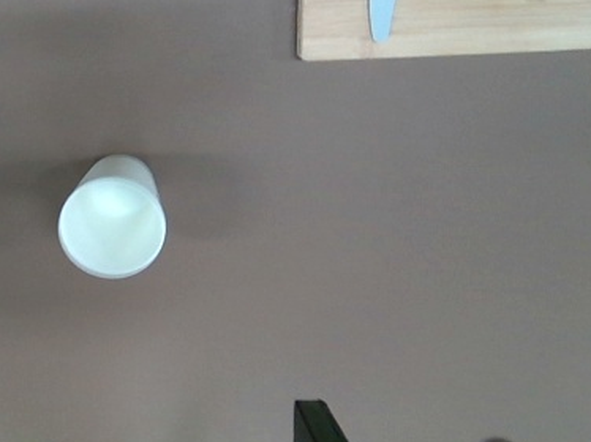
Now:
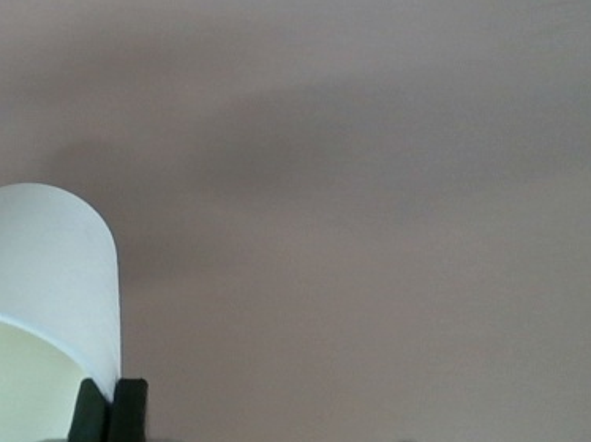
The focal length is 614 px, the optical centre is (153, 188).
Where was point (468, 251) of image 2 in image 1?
[170, 182]
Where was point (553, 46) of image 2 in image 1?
[227, 65]
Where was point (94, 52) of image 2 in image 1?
out of view
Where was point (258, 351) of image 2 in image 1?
[35, 228]
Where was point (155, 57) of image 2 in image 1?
out of view
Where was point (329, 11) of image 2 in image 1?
[102, 16]
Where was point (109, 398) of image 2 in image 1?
on the gripper
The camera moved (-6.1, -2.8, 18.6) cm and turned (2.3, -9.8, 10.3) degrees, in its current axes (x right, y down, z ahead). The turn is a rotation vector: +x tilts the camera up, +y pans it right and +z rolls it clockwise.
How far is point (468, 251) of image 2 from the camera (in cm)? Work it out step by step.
Same point in image 1: (170, 182)
Lens distortion: small
With the camera's turn undone = (170, 182) rotated by (-2.3, 9.8, -10.3) degrees = (277, 194)
Shift in x = 277 - 468 = -191 px
Pixels from centre = 277 - 153 = 124 px
Depth = (focal length * move right - pixels from centre * move ahead) / shift = (614 * (-6.1) - 124 * 18.6) / (-191) = (-3745.4 - 2306.4) / (-191) = -6051.8 / (-191) = 31.7 cm
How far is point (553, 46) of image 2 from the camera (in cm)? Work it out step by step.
Same point in image 1: (227, 65)
Lens distortion: small
With the camera's turn undone = (227, 65) rotated by (-2.3, 9.8, -10.3) degrees = (313, 66)
Shift in x = 313 - 553 = -240 px
Pixels from centre = 313 - 153 = 160 px
Depth = (focal length * move right - pixels from centre * move ahead) / shift = (614 * (-6.1) - 160 * 18.6) / (-240) = (-3745.4 - 2976) / (-240) = -6721.4 / (-240) = 28.0 cm
